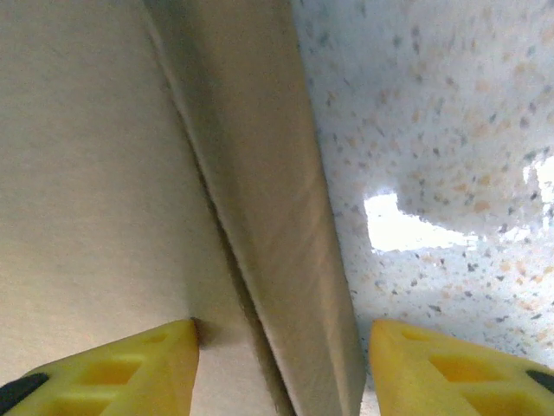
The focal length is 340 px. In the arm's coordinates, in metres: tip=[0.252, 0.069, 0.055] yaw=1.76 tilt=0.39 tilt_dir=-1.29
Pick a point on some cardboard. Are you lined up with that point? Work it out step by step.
Cardboard: pixel (135, 230)
Going straight down, the gripper lands at: (292, 319)
Error right in the picture: about -0.043 m
Error up in the picture: about 0.027 m
Picture right, in the arm's axes = (cos(yaw), sin(yaw)) = (cos(1.76), sin(1.76)) = (-0.188, 0.982)
Picture up, in the arm's axes = (-sin(yaw), cos(yaw)) = (-0.982, -0.188)
Move = error right * picture right + error up * picture up = -0.043 * (-0.188, 0.982) + 0.027 * (-0.982, -0.188) = (-0.018, -0.047) m
New position = tip + move = (0.252, 0.069) + (-0.018, -0.047) = (0.234, 0.022) m
Distance to move = sqrt((-0.018)^2 + (-0.047)^2) = 0.050 m
Lined up (within 0.02 m)? 0.050 >= 0.02, so no
